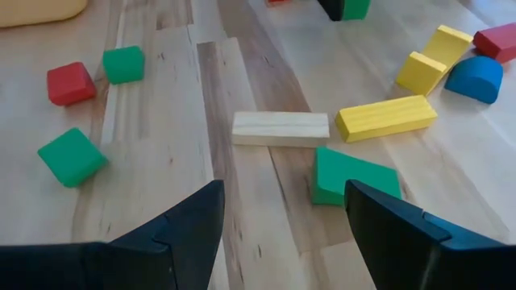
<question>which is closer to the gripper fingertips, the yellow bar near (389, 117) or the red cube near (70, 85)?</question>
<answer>the yellow bar</answer>
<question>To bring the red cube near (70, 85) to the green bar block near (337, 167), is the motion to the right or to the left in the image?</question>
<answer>right</answer>
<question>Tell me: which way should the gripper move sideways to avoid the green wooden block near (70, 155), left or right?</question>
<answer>right</answer>
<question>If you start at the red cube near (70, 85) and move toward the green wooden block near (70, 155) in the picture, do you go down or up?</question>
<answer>down</answer>
